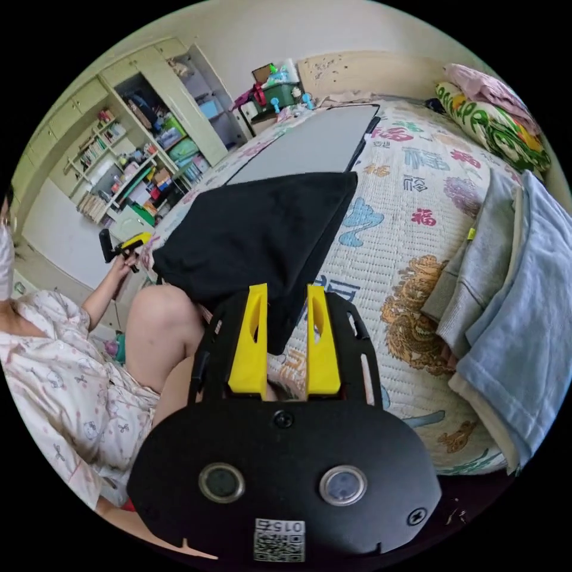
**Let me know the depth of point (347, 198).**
About 30.5 centimetres

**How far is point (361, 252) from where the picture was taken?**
About 25.9 centimetres

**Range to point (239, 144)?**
About 221.1 centimetres

